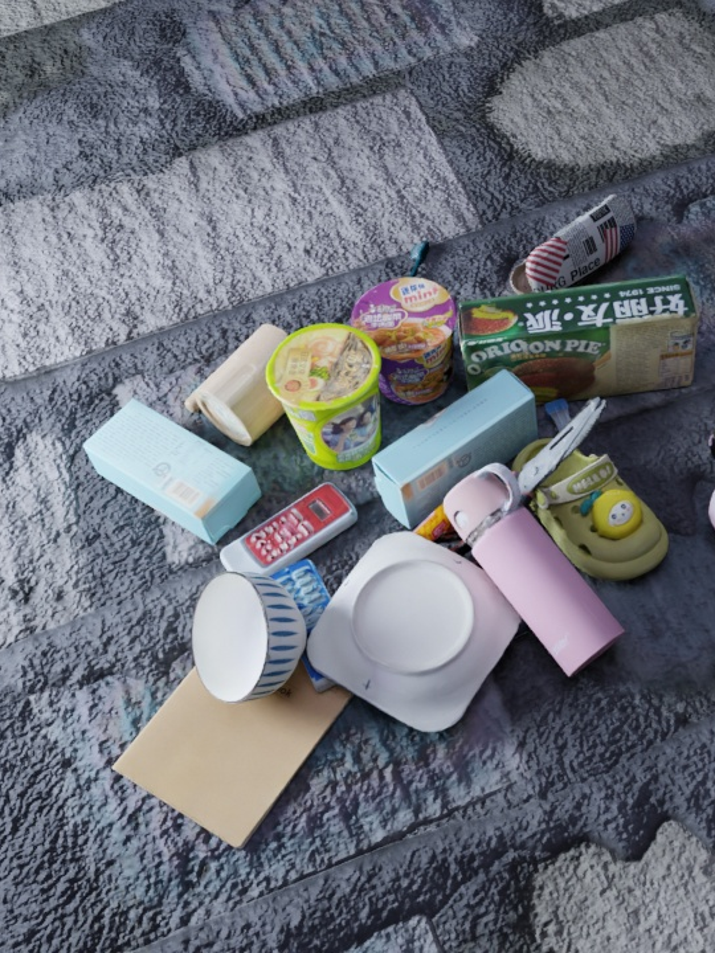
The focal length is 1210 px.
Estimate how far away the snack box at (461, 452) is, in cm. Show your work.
Edge pixels: (382, 501), (533, 393)
Actual span parallel to the image plane ≈ 18.5 cm
Apparent span = √((533 - 382)² + (501 - 393)²) = 186 px
Depth = focal length · actual span / apparent span = 1210 · 18.5 / 186 = 120.3 cm
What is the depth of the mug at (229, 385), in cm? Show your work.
Edge pixels: (193, 411), (280, 327)
Actual span parallel to the image plane ≈ 12.8 cm
Apparent span = √((280 - 193)² + (411 - 327)²) = 121 px
Depth = focal length · actual span / apparent span = 1210 · 12.8 / 121 = 128.0 cm
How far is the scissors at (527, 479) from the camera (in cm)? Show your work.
Edge pixels: (427, 538), (605, 407)
Actual span parallel to the image plane ≈ 21.2 cm
Apparent span = √((605 - 427)² + (538 - 407)²) = 221 px
Depth = focal length · actual span / apparent span = 1210 · 21.2 / 221 = 116.1 cm
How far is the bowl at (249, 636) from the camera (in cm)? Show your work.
Edge pixels: (240, 572), (240, 702)
Actual span parallel to the image plane ≈ 11.6 cm
Apparent span = 702 - 572 = 130 px
Depth = focal length · actual span / apparent span = 1210 · 11.6 / 130 = 108.0 cm
